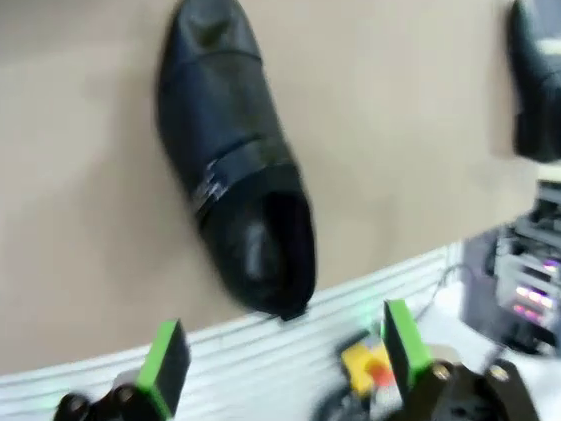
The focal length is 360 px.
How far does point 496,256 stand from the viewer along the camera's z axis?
2169mm

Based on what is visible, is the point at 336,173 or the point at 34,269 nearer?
the point at 34,269

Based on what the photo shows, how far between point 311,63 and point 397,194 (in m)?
0.183

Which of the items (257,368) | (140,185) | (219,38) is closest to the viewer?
(219,38)

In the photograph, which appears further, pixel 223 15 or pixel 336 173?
pixel 336 173

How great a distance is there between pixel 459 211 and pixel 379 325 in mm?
277

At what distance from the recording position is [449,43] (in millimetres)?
401

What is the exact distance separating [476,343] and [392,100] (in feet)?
1.533

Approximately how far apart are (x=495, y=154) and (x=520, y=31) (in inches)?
8.20

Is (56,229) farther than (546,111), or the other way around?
(546,111)

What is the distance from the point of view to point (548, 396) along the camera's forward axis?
1.304 ft

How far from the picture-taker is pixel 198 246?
1.051 feet

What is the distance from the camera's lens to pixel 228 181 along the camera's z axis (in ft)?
0.754

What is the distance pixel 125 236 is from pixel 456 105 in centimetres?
42.1

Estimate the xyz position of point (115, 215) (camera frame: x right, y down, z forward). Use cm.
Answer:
(-13.7, 0.4, 28.1)

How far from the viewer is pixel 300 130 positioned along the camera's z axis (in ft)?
1.111

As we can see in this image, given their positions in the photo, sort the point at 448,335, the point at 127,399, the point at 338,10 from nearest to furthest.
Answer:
the point at 127,399 → the point at 338,10 → the point at 448,335

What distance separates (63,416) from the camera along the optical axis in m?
0.081

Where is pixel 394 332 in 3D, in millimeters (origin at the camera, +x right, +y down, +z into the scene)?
(41, 44, 121)

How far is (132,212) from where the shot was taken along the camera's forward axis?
287 mm

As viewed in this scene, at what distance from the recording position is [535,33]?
1.398ft

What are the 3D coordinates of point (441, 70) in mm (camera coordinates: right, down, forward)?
(203, -177, 404)

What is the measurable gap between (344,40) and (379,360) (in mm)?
507
